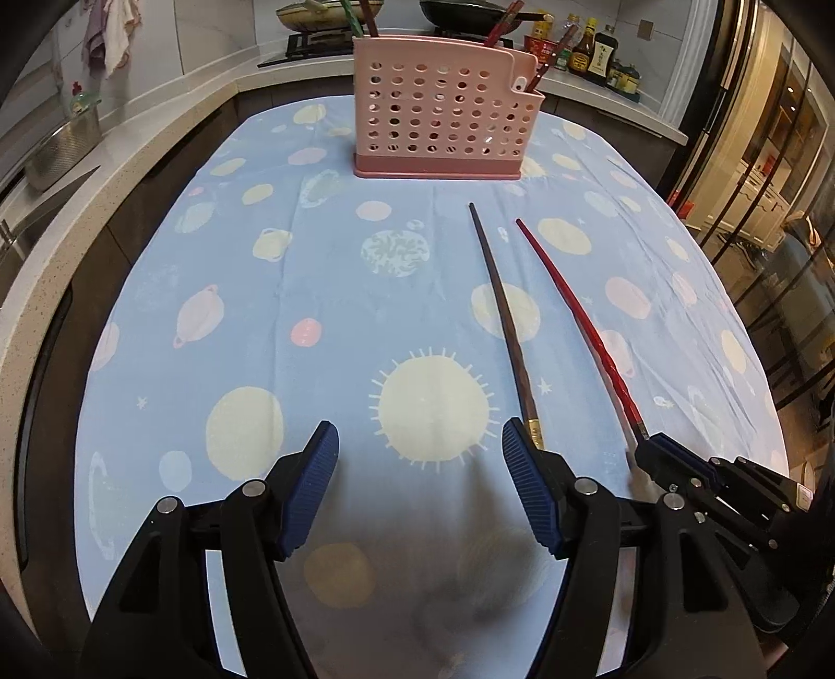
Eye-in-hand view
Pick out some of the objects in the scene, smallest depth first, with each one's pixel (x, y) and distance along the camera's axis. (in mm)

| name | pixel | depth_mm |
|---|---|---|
| brown wooden chopstick | [529, 414] | 171 |
| pink plastic basket | [426, 107] | 233 |

